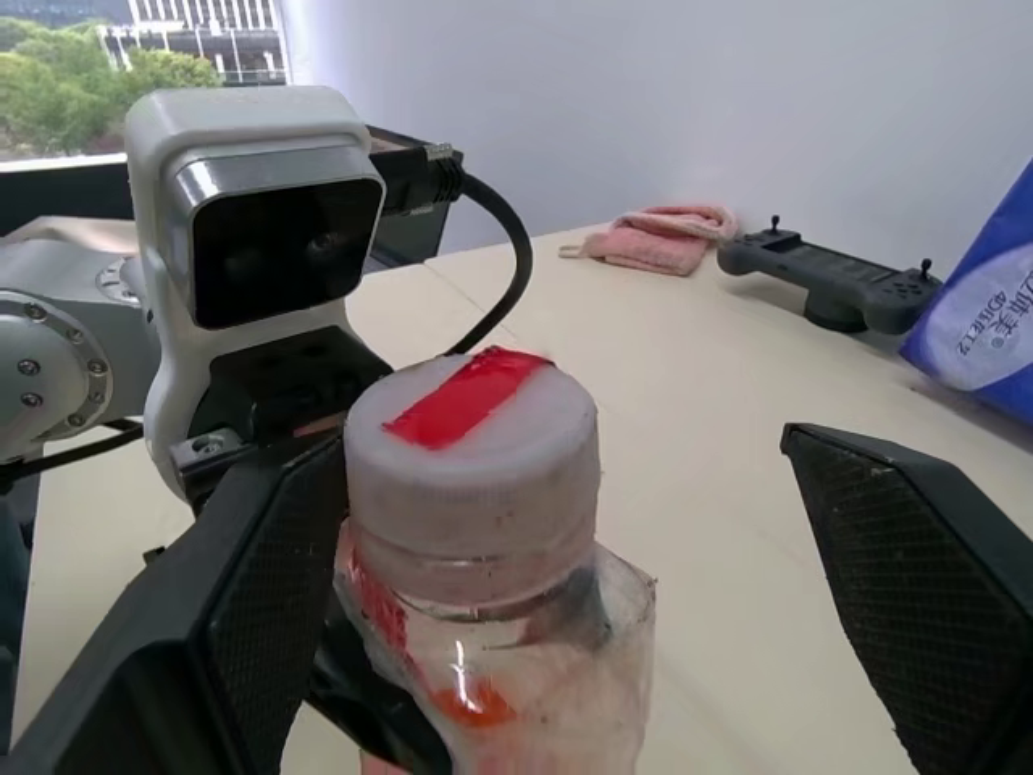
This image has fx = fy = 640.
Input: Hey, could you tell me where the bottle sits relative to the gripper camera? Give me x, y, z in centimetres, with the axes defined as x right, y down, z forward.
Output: (-0.4, 2.9, 9.2)
